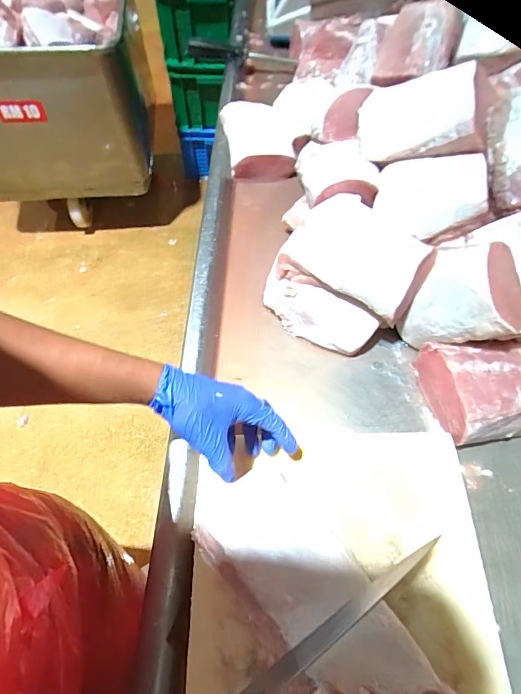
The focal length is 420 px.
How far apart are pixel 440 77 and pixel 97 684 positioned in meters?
0.86

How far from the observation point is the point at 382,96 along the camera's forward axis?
61.1 centimetres

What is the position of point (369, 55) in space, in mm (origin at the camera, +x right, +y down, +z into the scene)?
(202, -538, 767)

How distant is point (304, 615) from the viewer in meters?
0.38

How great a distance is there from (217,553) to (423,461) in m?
0.26

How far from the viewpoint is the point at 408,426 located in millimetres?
535

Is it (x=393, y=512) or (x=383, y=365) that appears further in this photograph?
(x=383, y=365)

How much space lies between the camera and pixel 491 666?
398 millimetres

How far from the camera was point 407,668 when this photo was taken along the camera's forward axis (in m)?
0.36

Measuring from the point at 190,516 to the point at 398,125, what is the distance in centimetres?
58.4

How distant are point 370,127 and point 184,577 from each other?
63.9cm

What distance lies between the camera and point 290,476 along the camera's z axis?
49.5 centimetres

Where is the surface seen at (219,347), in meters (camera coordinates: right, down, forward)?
(-0.058, 0.001, 0.589)

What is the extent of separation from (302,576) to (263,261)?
44.5cm

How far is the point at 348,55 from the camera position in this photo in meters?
0.78

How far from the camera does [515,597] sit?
0.45 m

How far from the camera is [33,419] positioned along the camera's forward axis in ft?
4.64

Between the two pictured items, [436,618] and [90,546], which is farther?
[90,546]

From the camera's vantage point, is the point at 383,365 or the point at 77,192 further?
the point at 77,192

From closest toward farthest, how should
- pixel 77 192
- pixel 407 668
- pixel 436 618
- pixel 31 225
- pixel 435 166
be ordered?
pixel 407 668
pixel 436 618
pixel 435 166
pixel 77 192
pixel 31 225

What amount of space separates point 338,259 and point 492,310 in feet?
0.69

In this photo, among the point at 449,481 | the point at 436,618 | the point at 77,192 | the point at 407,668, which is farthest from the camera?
the point at 77,192

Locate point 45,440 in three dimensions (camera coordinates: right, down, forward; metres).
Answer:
(-0.722, 0.314, 1.396)
